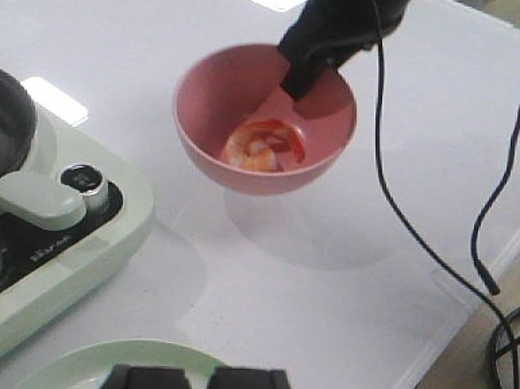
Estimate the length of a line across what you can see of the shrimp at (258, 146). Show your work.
Actual size: about 6.0 cm
Edge pixels: (223, 150), (300, 142)
Size in the image = sqrt((300 - 223)^2 + (150 - 142)^2) = 77 px
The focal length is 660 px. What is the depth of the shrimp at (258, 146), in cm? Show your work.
Distance = focal length * actual size / size in the image = 660 * 6.0 / 77 = 51.4 cm
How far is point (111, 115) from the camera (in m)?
0.603
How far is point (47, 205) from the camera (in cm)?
37.3
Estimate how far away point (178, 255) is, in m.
0.494
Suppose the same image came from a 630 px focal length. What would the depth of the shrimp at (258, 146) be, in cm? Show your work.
Distance = focal length * actual size / size in the image = 630 * 6.0 / 77 = 49.1 cm
